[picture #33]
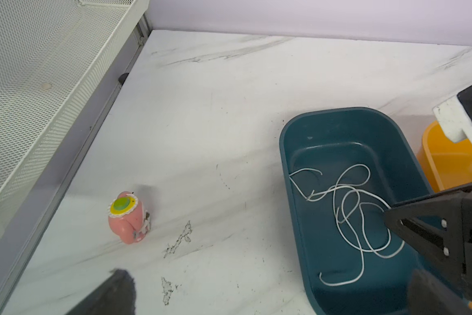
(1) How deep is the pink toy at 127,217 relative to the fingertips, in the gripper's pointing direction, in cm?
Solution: Approximately 17.4 cm.
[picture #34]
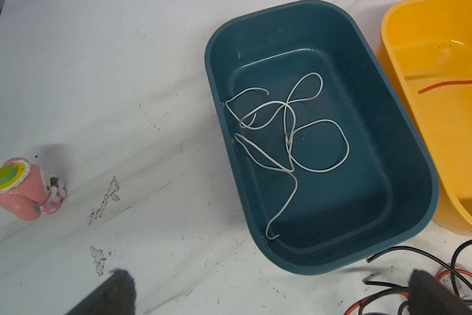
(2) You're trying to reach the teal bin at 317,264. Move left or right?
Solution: Right.
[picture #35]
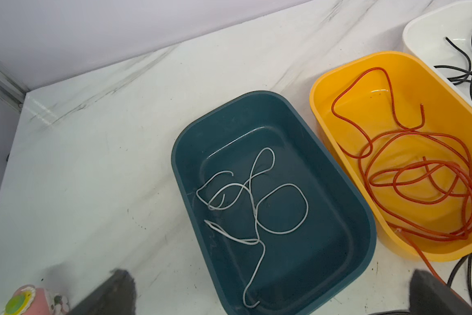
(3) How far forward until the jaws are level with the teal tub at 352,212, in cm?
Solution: Approximately 17.3 cm.
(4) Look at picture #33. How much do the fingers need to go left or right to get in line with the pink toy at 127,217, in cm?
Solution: Left: 16.0 cm.
